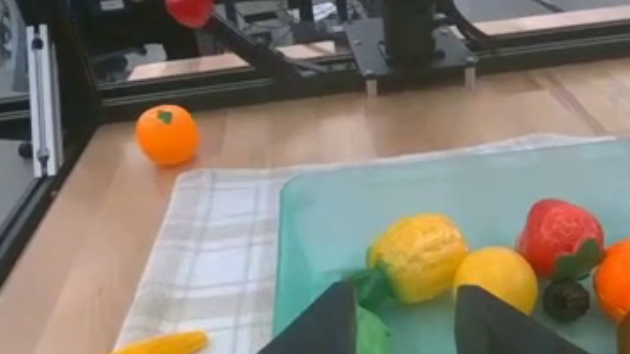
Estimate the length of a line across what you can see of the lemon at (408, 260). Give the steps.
Real span ≈ 4.8 cm
Endpoints: (395, 221), (422, 301)
Span in pixels = √((422 - 395)² + (301 - 221)²) = 84 px
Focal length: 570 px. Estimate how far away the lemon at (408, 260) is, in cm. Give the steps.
Depth = focal length × real span / span in pixels = 570 × 4.8 / 84 = 32.6 cm
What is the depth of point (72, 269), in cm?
39.6
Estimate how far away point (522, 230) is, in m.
0.359
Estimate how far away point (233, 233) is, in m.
0.408
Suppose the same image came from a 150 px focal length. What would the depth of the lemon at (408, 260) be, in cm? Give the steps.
Depth = focal length × real span / span in pixels = 150 × 4.8 / 84 = 8.6 cm
